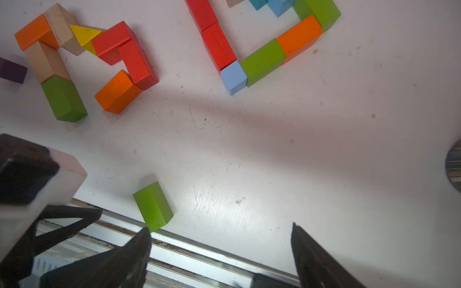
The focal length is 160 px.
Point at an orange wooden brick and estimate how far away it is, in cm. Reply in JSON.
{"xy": [114, 97], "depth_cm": 25.0}
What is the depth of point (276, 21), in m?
0.265
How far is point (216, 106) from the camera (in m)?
0.267
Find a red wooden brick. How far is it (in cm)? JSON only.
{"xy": [135, 58], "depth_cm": 24.7}
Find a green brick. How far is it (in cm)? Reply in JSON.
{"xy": [268, 57], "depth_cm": 23.6}
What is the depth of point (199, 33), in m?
0.272
